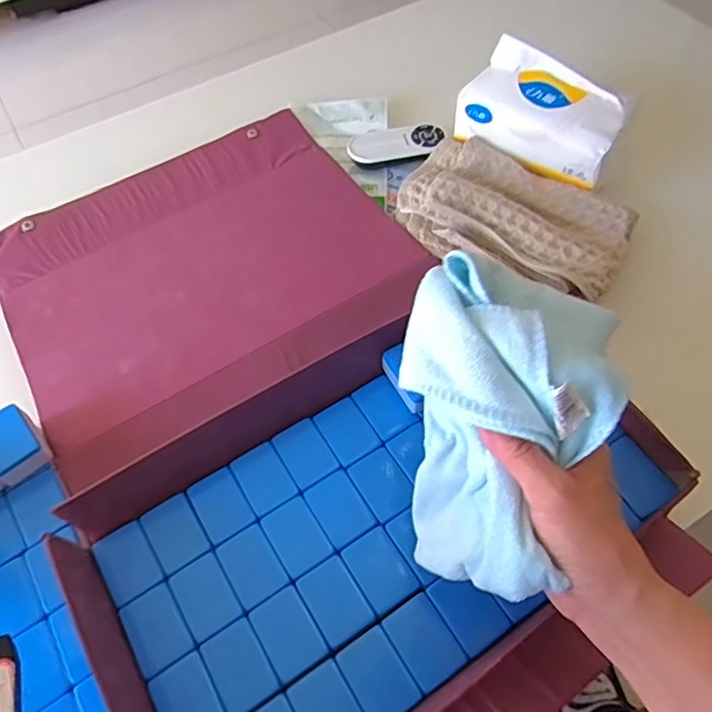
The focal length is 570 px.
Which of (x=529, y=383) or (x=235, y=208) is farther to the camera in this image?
(x=235, y=208)

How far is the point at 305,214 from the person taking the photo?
0.581 metres

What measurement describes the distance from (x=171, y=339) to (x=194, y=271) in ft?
0.253

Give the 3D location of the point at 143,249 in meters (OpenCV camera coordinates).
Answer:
(-0.210, -0.105, 0.560)

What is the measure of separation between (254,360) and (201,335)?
5.5 cm

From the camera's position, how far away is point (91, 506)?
384 mm

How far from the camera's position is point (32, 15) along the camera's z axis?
155.2 cm

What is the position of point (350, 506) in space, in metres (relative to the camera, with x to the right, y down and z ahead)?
(-0.004, 0.110, 0.411)

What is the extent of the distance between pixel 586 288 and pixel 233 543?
1.161ft

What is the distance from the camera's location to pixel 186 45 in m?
1.647

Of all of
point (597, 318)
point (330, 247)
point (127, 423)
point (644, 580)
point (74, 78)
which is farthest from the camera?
point (74, 78)

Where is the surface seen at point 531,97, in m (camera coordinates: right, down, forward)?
(0.174, -0.257, 0.562)

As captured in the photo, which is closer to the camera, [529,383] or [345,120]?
[529,383]

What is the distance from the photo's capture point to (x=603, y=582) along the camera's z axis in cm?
27.4

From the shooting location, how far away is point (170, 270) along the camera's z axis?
0.536 m

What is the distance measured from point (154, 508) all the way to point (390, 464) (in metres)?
0.178

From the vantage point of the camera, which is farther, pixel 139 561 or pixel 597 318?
pixel 139 561

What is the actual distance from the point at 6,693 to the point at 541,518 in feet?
0.952

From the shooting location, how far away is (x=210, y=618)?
1.231 ft

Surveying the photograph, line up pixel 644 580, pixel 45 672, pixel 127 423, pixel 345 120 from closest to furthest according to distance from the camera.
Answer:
pixel 644 580, pixel 45 672, pixel 127 423, pixel 345 120

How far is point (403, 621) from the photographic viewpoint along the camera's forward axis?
0.372m

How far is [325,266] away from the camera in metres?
0.537

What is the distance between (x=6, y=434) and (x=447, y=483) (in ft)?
1.086
